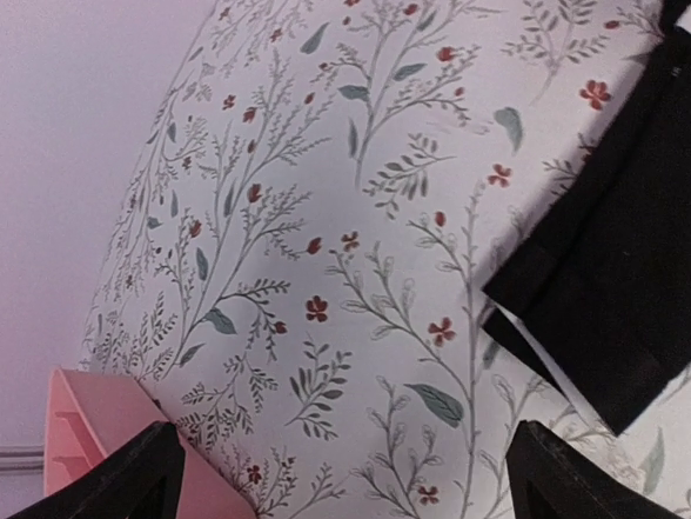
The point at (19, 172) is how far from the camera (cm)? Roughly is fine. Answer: 32 cm
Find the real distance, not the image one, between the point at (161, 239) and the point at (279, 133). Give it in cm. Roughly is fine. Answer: 16 cm
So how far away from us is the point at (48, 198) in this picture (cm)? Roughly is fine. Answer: 36 cm
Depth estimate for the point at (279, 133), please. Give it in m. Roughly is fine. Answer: 0.28 m
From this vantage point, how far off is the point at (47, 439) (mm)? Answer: 297 mm
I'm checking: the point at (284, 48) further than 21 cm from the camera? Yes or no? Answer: Yes
